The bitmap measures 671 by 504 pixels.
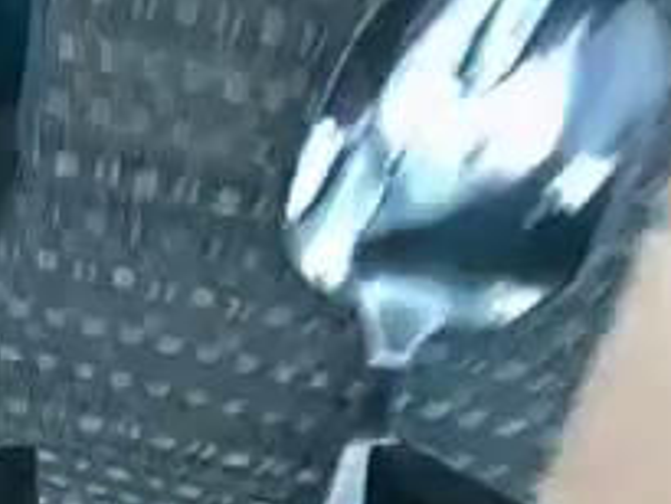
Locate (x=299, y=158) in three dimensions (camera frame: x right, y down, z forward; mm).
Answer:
(-5, -12, 136)

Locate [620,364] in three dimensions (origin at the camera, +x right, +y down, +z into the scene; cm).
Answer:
(3.6, 1.5, 14.8)

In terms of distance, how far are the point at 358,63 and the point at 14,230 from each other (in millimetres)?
48

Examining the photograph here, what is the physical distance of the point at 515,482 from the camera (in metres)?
0.153

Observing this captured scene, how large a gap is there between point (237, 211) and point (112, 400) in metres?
0.032

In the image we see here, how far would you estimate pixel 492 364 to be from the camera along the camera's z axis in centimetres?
14.6

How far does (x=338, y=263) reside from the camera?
0.463 feet

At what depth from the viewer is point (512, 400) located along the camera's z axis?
148 millimetres

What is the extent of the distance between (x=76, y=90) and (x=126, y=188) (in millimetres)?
14

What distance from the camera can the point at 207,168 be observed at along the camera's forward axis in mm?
135

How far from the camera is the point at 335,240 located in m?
0.140

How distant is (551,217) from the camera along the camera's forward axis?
141 millimetres

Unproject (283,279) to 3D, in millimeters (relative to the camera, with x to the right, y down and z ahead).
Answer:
(-7, 4, 141)

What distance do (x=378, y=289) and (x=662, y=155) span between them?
3.7 centimetres

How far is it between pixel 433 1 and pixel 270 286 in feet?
0.132

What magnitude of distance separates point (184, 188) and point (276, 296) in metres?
0.019

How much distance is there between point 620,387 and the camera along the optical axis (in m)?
0.150

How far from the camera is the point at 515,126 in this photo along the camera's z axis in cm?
13.7
